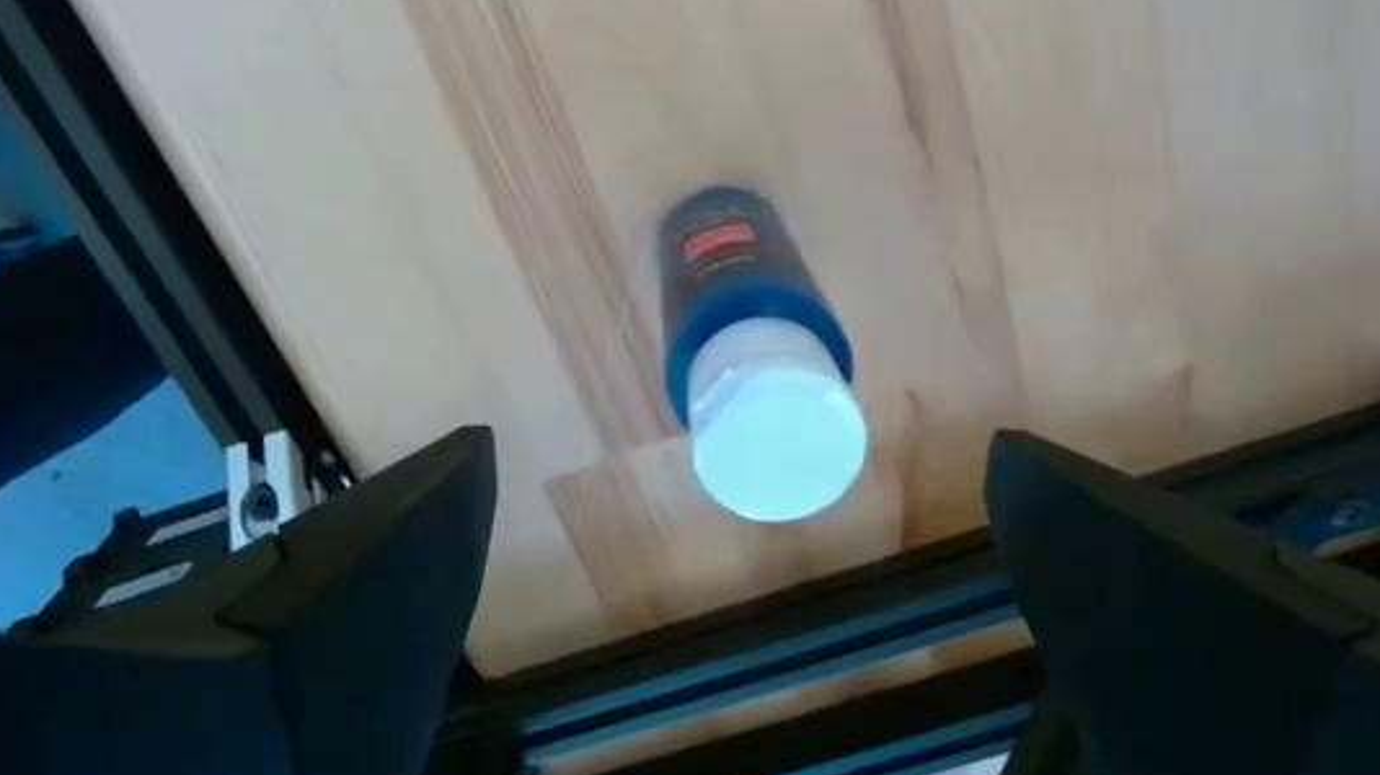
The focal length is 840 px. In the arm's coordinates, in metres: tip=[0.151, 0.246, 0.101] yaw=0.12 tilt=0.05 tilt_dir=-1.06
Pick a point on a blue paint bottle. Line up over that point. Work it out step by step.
Blue paint bottle: at (761, 362)
Spot straight below the gripper: (743, 407)
Offset right in the image ≈ 0.004 m
Offset up in the image ≈ 0.006 m
Image right, in the arm's axes = (cos(yaw), sin(yaw)) = (cos(0.12), sin(0.12)) = (0.993, 0.120)
Image up, in the arm's axes = (-sin(yaw), cos(yaw)) = (-0.120, 0.993)
Move = offset right · image right + offset up · image up = 0.004 · (0.993, 0.120) + 0.006 · (-0.120, 0.993) = (0.003, 0.006) m
New position = tip + move = (0.151, 0.246) + (0.003, 0.006) = (0.154, 0.252) m
Length of the move = √(0.003² + 0.006²) = 0.007 m
Already lined up (within 0.02 m)? 0.007 < 0.02, so yes
